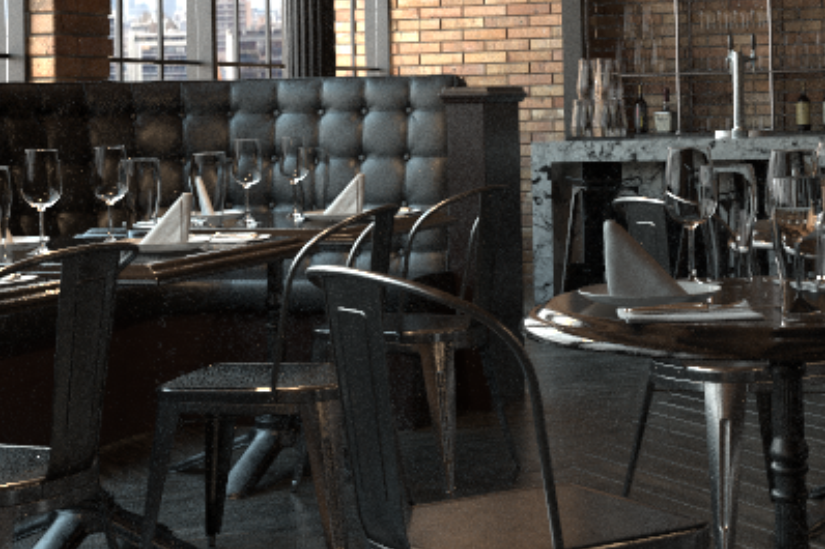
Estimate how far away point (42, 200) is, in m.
4.270
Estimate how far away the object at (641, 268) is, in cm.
297.9
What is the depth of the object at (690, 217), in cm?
315.7
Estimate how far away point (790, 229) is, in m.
2.783
